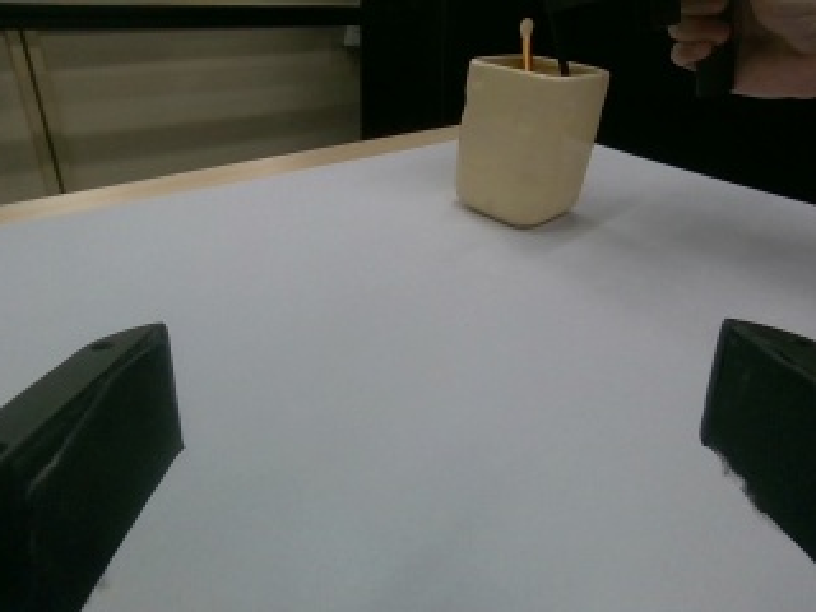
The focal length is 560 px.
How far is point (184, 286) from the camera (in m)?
0.320
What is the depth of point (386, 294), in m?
0.327
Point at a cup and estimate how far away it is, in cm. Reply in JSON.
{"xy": [531, 141], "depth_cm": 38.1}
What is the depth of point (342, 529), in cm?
19.1
